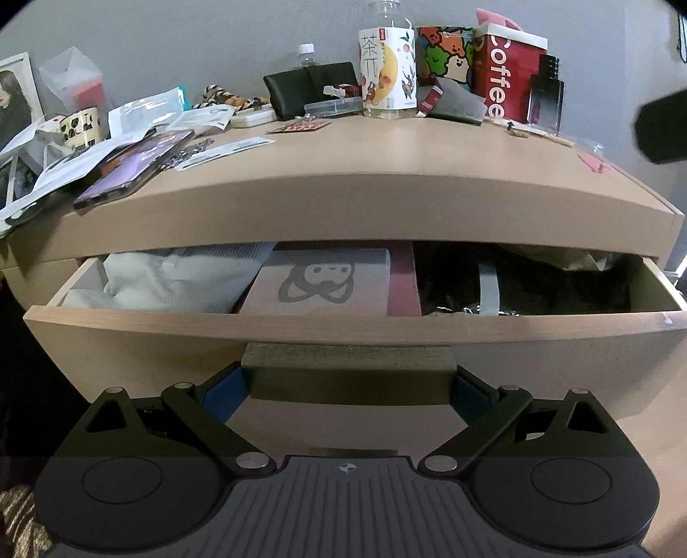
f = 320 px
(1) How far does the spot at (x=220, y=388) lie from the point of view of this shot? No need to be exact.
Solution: The spot at (x=220, y=388) sits about 4 inches away.
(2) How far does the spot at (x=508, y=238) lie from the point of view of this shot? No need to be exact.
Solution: The spot at (x=508, y=238) sits about 7 inches away.
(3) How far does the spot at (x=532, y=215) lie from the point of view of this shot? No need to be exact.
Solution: The spot at (x=532, y=215) sits about 7 inches away.
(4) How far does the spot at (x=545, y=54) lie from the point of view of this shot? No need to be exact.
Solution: The spot at (x=545, y=54) sits about 11 inches away.
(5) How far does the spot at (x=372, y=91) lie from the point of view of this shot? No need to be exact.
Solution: The spot at (x=372, y=91) sits about 13 inches away.
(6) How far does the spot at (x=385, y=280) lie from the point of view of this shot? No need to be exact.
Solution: The spot at (x=385, y=280) sits about 8 inches away.
